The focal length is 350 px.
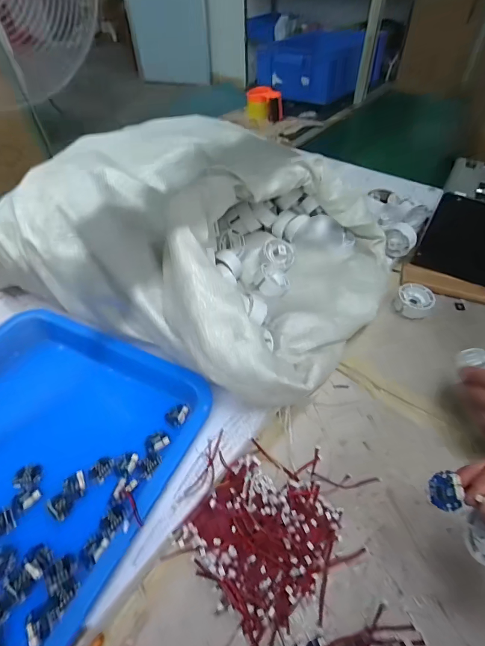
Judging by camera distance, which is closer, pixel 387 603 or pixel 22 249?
pixel 387 603

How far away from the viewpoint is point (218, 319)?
0.365 meters

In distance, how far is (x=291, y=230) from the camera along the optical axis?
644 millimetres

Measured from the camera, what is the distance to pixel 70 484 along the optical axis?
374 mm

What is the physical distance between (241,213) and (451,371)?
39.7 centimetres

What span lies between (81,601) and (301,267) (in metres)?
0.509

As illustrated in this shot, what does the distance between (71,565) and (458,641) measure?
0.352 meters

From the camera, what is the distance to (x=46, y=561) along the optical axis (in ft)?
1.080

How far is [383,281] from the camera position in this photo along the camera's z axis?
1.856 ft

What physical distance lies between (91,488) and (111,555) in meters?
0.069

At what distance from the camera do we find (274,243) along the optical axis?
0.583 metres

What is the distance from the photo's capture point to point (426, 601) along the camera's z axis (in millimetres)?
328

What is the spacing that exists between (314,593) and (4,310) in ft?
1.928

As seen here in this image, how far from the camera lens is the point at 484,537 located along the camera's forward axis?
277 mm

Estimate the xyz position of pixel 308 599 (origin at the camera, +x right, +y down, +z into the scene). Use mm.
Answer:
(62, 260, 331)

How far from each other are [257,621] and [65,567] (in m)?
0.183

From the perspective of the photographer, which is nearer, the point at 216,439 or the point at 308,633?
the point at 308,633

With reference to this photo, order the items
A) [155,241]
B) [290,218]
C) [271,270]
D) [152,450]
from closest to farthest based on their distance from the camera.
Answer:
[152,450] < [155,241] < [271,270] < [290,218]

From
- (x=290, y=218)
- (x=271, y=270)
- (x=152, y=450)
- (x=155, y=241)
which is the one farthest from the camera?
(x=290, y=218)

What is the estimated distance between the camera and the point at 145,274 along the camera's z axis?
426 millimetres

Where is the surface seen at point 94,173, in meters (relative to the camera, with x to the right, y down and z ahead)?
(-0.208, -0.211, 0.497)

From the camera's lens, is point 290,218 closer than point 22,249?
No

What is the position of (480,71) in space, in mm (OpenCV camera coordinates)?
(581, -615, 859)
